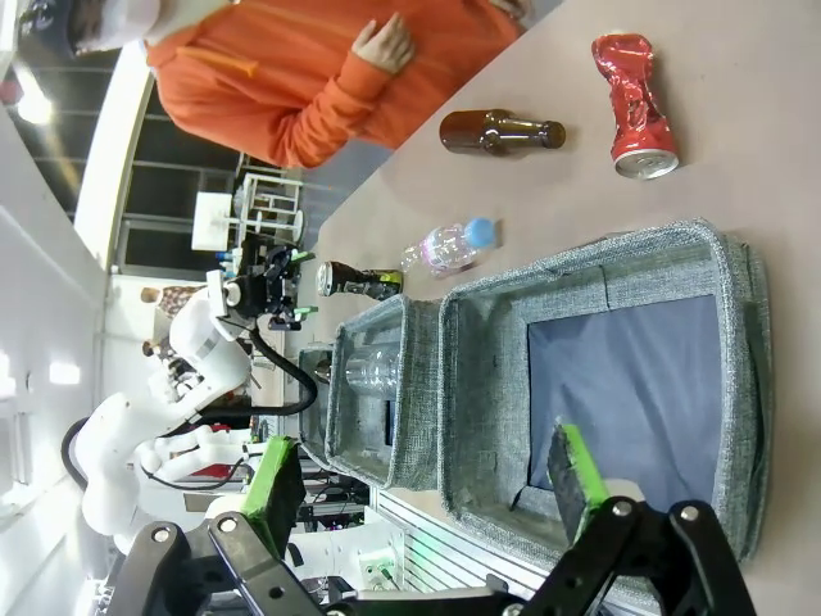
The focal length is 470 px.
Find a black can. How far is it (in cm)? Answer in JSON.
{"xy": [338, 276], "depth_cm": 70.0}
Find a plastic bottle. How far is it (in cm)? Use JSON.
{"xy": [449, 249], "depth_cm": 53.2}
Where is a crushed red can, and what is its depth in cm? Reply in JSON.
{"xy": [643, 150], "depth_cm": 29.1}
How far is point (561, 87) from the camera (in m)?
0.42
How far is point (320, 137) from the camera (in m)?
0.77
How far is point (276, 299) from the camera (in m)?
0.79
